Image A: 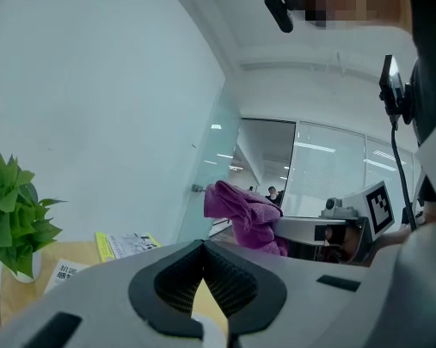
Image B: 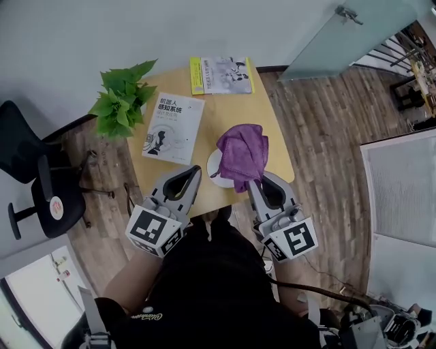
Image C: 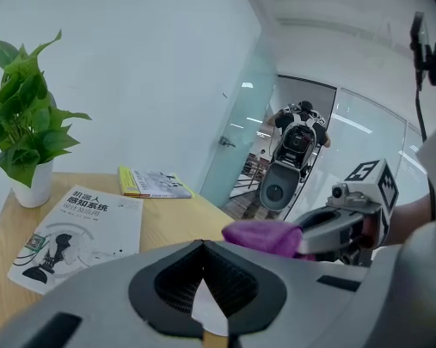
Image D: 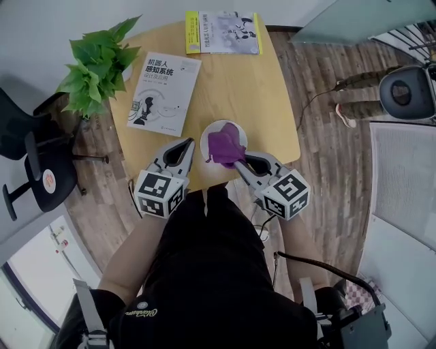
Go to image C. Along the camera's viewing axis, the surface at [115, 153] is 24.6 in out.
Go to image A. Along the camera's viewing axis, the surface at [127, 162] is 28.4 in out.
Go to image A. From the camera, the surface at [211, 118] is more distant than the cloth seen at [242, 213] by 52.7 in.
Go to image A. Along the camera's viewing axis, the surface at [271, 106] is 83.0 in out.
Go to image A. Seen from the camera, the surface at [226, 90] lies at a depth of 66.0 in.
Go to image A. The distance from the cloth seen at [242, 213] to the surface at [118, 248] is 19.8 in.
